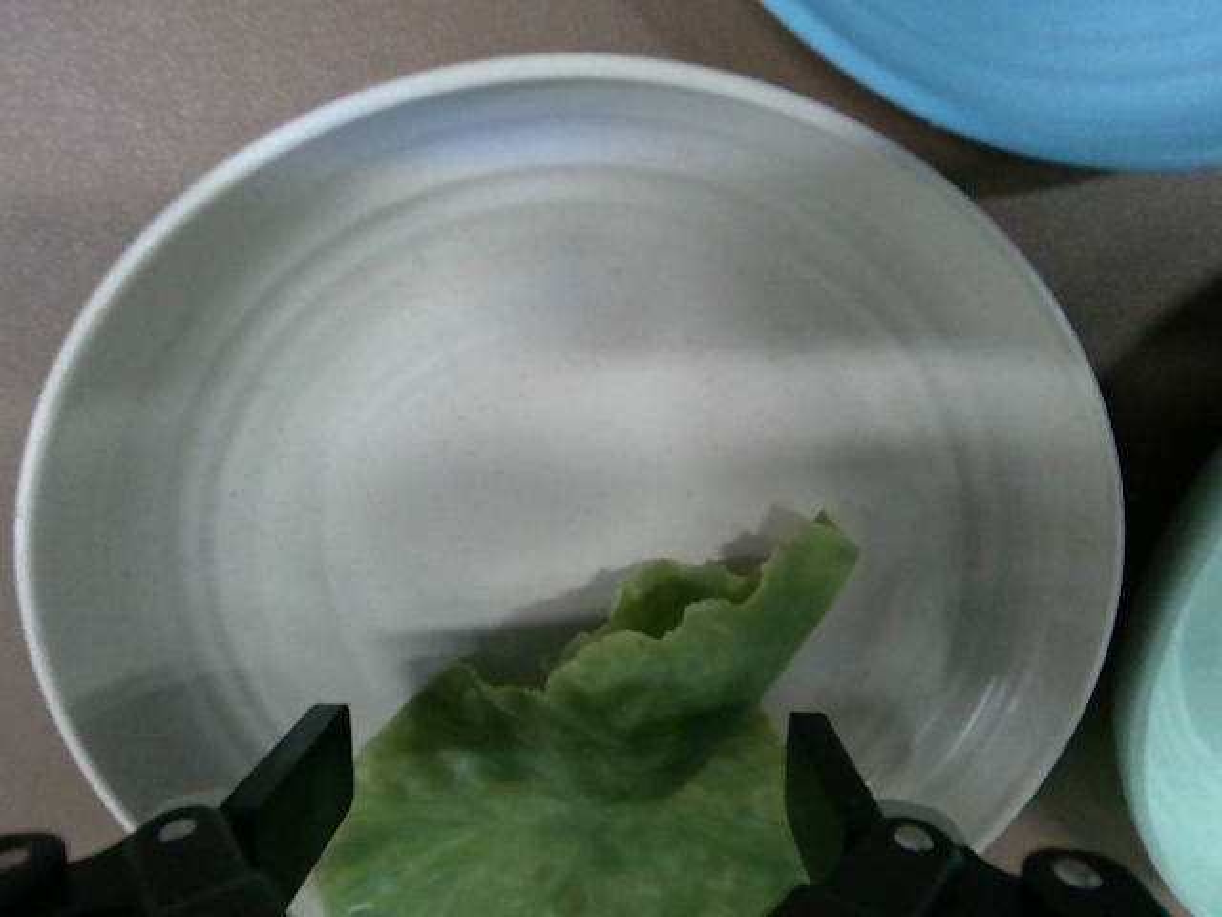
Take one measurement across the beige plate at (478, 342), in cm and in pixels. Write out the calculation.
True span ~ 18.2 cm
Opposite edges: (29, 433), (1115, 460)
Span in pixels = sqrt((1115 - 29)**2 + (460 - 433)**2) = 1086 px
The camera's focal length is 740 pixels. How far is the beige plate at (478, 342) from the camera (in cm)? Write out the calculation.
Depth = focal length * true span / span in pixels = 740 * 18.2 / 1086 = 12.4 cm
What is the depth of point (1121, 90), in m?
0.118
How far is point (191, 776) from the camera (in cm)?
14.8
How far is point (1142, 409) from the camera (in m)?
0.151
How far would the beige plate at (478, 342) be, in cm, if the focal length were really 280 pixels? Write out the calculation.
Depth = focal length * true span / span in pixels = 280 * 18.2 / 1086 = 4.7 cm
